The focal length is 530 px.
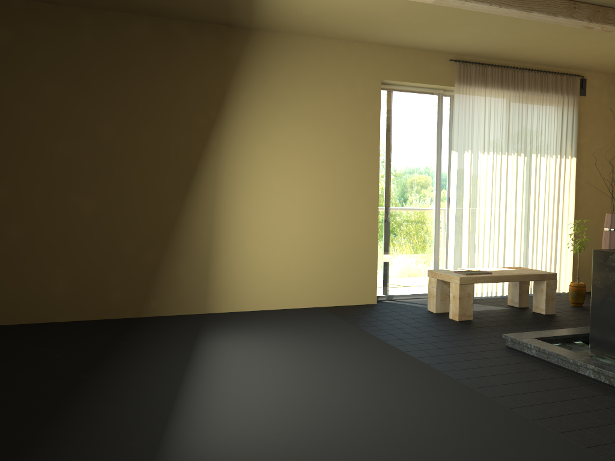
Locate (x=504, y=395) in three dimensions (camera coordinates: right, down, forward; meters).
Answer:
(1.09, 0.96, 2.94)

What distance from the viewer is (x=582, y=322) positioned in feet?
15.8

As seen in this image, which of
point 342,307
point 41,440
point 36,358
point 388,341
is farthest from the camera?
point 342,307

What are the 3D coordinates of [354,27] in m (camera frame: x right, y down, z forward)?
(0.43, -1.79, 4.89)

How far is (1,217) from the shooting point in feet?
14.3

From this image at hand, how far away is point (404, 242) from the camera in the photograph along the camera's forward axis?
582 cm

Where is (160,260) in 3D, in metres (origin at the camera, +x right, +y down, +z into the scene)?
(-1.32, 0.35, 4.78)

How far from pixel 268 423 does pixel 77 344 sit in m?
1.97

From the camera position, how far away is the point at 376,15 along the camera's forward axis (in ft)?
15.0

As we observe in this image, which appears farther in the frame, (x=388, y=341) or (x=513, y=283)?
(x=513, y=283)

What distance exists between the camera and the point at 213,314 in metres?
4.90

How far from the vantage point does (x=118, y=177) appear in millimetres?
4638

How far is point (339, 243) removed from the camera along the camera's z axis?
5373mm

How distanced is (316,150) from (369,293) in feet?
5.13

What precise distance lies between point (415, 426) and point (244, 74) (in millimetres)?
3566

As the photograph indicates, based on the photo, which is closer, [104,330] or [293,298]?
[104,330]

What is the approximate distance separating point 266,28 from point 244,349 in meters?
2.95

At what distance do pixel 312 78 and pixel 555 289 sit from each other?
10.2 feet

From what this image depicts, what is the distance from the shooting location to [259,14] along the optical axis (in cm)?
458

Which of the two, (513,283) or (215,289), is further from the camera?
(513,283)

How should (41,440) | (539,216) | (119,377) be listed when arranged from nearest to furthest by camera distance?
1. (41,440)
2. (119,377)
3. (539,216)

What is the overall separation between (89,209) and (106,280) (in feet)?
2.09

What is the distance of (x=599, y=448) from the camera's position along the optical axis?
2313 mm
